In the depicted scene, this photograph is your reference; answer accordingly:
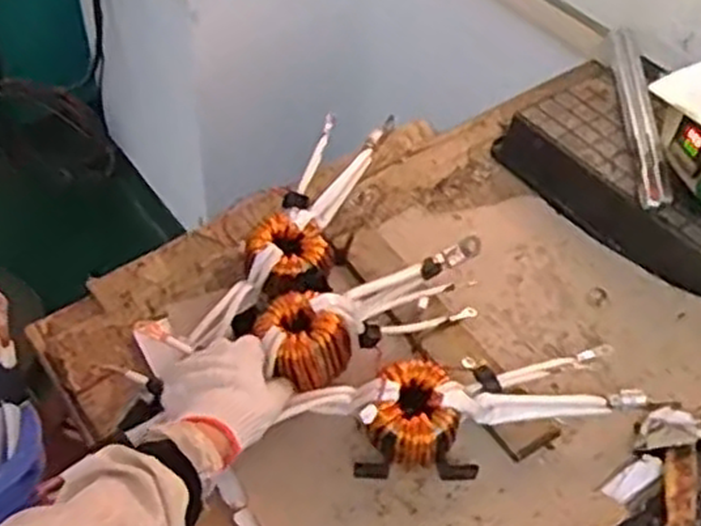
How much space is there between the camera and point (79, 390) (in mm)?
738

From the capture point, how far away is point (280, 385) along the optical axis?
0.706 metres

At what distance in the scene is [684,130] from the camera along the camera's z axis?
2.764 feet

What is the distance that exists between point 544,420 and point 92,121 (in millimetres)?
1537

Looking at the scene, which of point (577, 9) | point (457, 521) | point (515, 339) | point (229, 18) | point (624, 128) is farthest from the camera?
point (229, 18)

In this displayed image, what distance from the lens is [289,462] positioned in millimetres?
710

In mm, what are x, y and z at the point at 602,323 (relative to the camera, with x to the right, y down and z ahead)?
(251, 61, 820)

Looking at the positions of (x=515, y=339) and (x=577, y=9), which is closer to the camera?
(x=515, y=339)

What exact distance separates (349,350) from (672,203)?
372mm

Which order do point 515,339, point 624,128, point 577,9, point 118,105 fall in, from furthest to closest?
point 118,105 → point 577,9 → point 624,128 → point 515,339

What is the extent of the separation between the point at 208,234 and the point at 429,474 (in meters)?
0.352

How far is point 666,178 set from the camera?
0.857 m

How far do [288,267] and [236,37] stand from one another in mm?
695

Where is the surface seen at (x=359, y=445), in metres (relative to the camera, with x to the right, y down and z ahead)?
(0.007, 0.163, 0.722)

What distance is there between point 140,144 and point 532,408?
1179 mm

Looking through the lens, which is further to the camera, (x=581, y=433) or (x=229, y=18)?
(x=229, y=18)

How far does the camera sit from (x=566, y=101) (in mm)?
961

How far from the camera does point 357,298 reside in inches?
29.96

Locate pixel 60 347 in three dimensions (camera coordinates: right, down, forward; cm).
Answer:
(-28.1, 8.2, 77.0)

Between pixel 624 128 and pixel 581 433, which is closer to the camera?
pixel 581 433

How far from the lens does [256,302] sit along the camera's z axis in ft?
2.567

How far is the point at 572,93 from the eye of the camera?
97.5 centimetres

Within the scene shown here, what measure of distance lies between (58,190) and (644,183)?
1.553 meters
